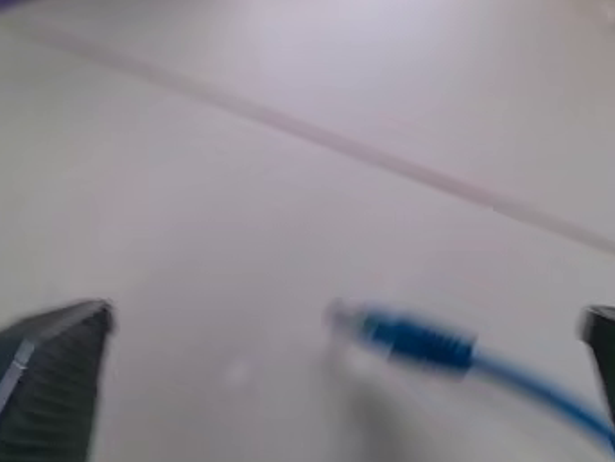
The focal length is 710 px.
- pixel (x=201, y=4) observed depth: 11.5 inches.
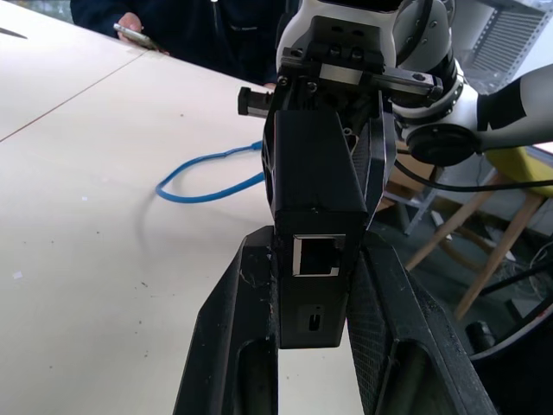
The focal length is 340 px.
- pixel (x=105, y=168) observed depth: 12.7 inches.
